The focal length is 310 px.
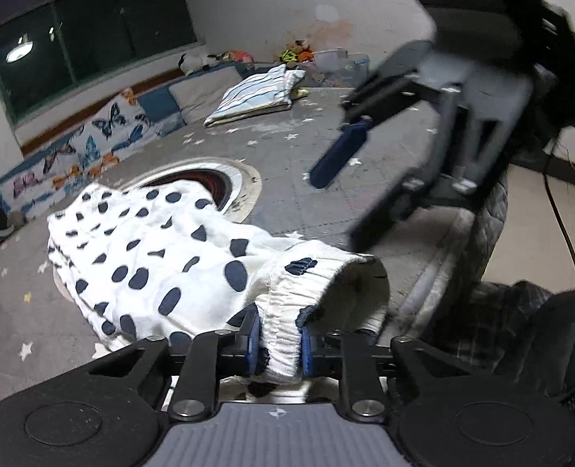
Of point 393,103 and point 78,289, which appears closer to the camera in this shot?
point 393,103

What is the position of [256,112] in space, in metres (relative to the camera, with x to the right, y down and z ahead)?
(-0.065, -0.262, 0.635)

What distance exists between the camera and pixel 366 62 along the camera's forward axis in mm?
1724

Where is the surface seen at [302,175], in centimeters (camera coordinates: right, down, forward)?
(1.8, -6.8, 36.0)

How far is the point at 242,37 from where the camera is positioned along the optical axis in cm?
229.0

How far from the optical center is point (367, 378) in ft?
0.238

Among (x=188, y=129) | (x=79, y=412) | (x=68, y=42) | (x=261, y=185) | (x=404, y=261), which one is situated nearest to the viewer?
(x=79, y=412)

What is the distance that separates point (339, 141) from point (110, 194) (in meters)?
0.382

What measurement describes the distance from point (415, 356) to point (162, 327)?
5.70 inches

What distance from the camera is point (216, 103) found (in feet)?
6.669

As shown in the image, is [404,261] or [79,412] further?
[404,261]

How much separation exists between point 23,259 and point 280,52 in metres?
2.352

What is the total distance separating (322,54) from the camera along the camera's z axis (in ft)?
5.645

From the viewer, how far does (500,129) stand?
105 millimetres

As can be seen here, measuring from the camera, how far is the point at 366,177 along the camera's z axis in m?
0.329

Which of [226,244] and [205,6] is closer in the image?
[226,244]

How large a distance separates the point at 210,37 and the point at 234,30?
36.2 cm

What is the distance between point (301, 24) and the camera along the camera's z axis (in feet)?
6.200

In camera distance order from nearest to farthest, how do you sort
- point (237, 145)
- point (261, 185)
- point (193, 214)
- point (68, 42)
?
point (193, 214), point (261, 185), point (237, 145), point (68, 42)

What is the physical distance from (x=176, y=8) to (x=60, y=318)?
10.792ft

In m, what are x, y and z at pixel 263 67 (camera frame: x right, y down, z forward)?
(-0.189, -1.336, 2.234)

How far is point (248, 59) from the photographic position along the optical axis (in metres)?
2.309

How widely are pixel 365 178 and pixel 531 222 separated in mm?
1262
